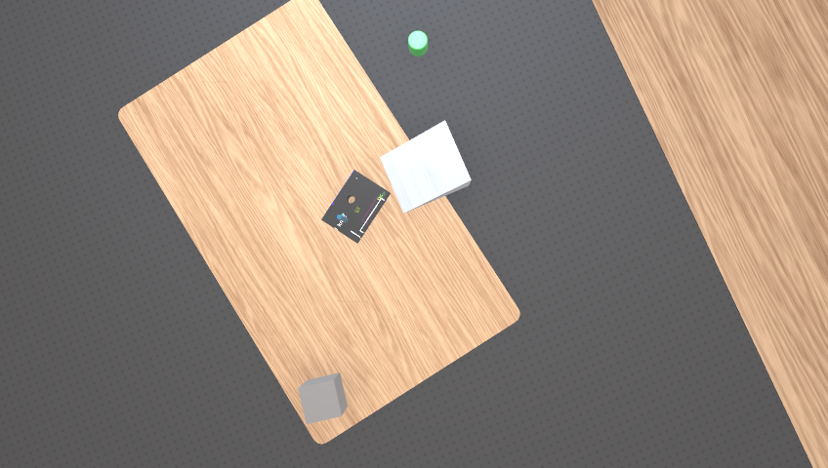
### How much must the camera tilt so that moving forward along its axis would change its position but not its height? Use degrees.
86°

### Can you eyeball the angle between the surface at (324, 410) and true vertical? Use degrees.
90°

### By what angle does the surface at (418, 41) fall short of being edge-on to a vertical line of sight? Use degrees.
90°

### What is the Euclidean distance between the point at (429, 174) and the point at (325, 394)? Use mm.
279mm

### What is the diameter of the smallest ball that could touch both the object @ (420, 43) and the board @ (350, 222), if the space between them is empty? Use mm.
162mm

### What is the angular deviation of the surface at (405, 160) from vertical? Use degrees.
62°

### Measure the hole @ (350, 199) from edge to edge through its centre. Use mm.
10mm

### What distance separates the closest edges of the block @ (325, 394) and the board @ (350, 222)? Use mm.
157mm

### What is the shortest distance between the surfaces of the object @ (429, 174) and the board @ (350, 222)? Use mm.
5mm

